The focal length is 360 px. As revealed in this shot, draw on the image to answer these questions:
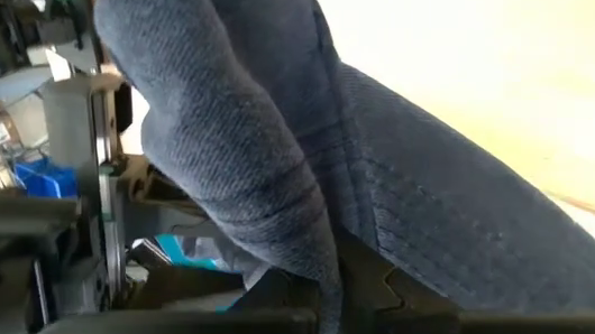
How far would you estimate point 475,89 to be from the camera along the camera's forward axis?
0.798ft

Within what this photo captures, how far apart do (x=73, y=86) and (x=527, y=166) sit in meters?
0.264

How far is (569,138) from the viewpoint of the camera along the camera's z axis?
22.2 cm

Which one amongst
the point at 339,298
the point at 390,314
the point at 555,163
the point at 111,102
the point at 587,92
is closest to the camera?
the point at 390,314

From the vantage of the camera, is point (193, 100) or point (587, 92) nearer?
point (193, 100)

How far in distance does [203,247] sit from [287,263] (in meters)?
0.121

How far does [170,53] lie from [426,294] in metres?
0.063

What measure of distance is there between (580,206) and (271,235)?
0.245m

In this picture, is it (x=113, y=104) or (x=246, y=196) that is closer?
(x=246, y=196)

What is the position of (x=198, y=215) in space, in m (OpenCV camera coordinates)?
(-0.049, 0.024, 0.178)

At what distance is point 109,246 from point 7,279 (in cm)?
4.5

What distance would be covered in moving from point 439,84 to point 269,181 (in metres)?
0.219

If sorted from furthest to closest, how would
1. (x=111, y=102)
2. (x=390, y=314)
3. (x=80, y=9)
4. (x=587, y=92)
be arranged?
(x=80, y=9) → (x=587, y=92) → (x=111, y=102) → (x=390, y=314)

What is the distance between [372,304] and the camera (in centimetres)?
6.1

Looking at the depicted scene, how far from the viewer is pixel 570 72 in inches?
8.23

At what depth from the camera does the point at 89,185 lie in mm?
153

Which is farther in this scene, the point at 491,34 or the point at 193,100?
the point at 491,34

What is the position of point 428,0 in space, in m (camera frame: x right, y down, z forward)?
(0.084, -0.107, 0.238)

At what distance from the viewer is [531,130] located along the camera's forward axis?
23.3cm

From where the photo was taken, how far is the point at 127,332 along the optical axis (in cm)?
3.4

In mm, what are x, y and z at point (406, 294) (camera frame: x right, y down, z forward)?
(19, 22, 63)

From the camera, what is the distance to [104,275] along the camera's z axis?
172 millimetres

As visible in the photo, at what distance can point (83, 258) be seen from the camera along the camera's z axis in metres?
0.165
